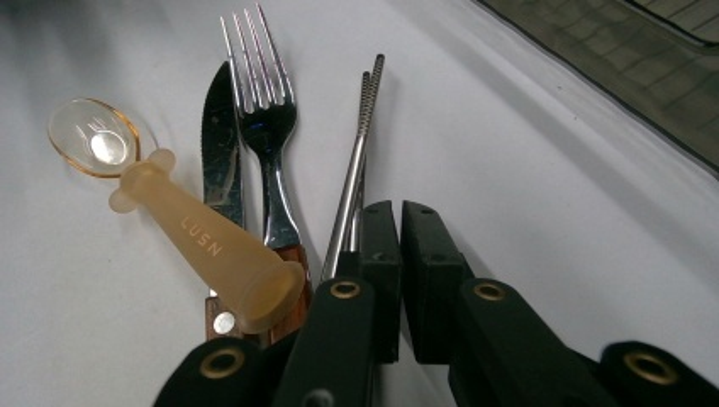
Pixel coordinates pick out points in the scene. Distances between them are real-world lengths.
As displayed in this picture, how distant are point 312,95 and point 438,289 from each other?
0.11m

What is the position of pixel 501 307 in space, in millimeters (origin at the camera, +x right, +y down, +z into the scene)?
(24, 17, 61)

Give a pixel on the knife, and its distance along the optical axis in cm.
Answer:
(219, 144), 14.0 cm

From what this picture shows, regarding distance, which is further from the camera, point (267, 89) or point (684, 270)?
point (267, 89)

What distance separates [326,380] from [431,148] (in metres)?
0.10

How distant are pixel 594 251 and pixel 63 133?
191mm

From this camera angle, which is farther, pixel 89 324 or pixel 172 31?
pixel 172 31

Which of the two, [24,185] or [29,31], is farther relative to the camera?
[29,31]

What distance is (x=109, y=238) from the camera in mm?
132

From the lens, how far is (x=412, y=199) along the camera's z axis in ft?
0.40

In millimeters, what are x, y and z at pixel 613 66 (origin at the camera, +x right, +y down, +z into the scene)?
(85, -46, 123)

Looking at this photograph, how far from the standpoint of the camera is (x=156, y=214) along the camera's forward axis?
0.11 meters

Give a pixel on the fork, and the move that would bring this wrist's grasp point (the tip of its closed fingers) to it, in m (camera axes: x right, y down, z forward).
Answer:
[261,128], offset (-0.046, -0.036, 0.030)

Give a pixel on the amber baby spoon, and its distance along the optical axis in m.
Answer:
[182, 217], 0.107 m

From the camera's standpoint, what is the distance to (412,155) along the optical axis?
0.13m

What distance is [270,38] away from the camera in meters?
0.17

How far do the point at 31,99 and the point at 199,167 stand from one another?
0.356 feet

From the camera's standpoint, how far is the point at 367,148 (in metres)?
0.14

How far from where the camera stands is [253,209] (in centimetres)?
12.8

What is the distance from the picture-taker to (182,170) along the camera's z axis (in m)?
0.14
